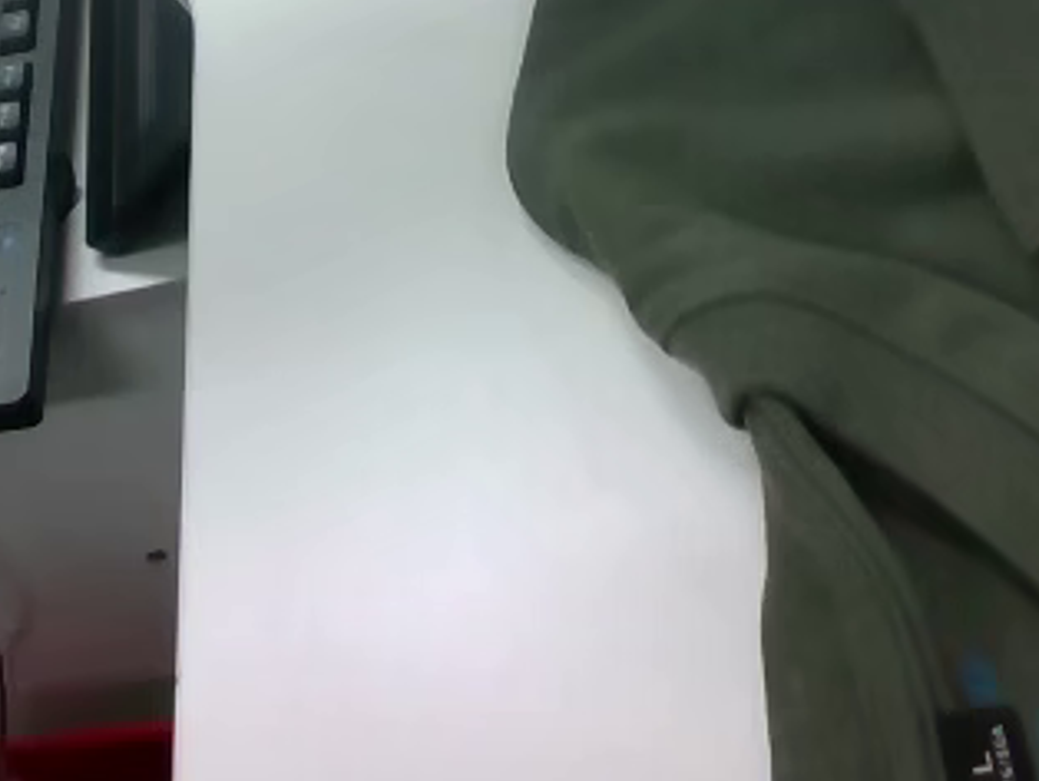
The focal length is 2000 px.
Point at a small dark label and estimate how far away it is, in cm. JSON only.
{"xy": [977, 742], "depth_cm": 30.2}
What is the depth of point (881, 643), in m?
0.312
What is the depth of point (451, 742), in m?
0.340
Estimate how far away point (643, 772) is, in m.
0.329
